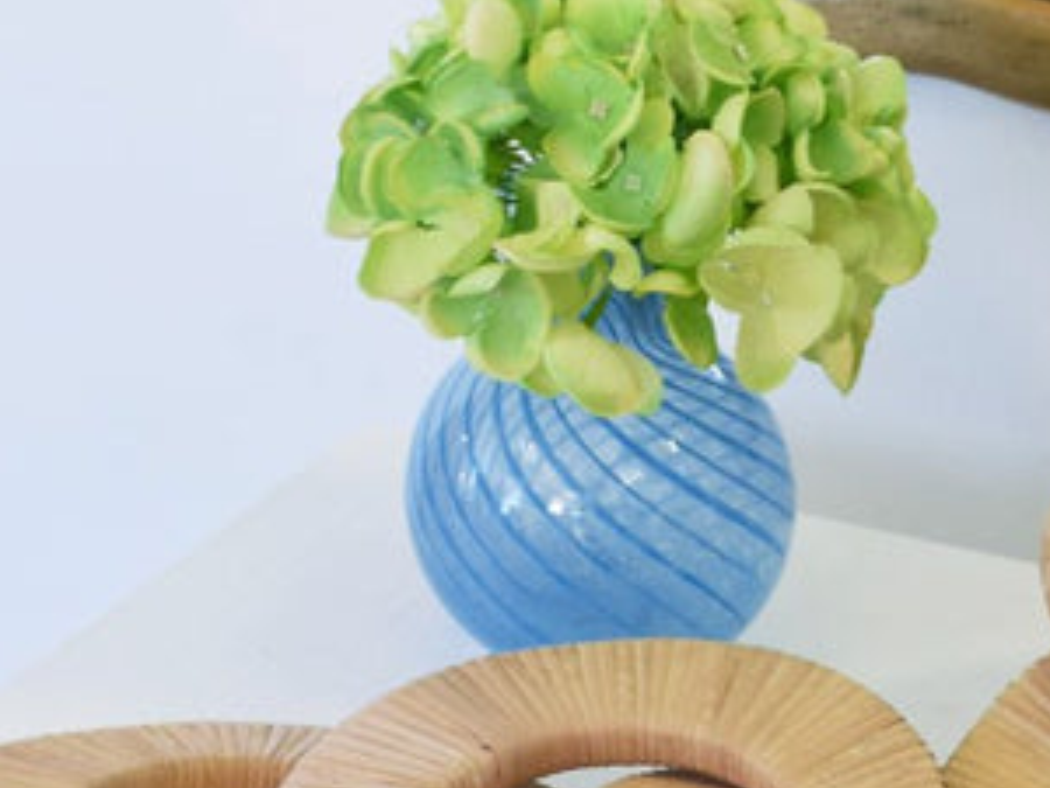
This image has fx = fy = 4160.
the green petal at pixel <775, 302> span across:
3 cm.
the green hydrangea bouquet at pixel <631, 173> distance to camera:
102 cm.
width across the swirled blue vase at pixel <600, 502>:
10 cm.
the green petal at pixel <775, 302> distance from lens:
104 cm.
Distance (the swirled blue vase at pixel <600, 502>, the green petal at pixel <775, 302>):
8 cm.
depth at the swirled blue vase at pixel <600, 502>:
108 cm.
